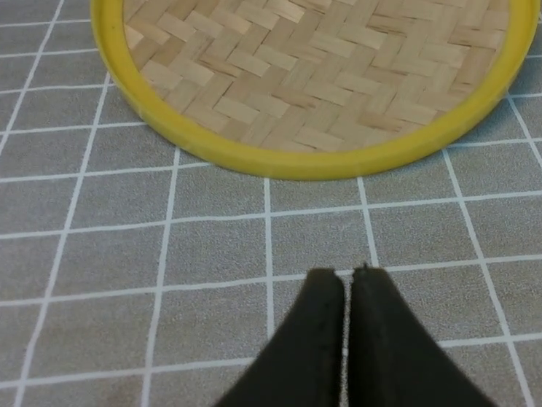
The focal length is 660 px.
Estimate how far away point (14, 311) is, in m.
0.27
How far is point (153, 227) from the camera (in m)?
0.31
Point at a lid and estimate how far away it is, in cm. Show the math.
Pixel: (315, 21)
Edge pixels: (93, 30), (535, 30)
Span in the image = 535 - 93 = 442 px
True span: about 24.1 cm
Distance = focal length * true span / span in the image = 660 * 24.1 / 442 = 36.0 cm
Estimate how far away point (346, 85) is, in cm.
36.8
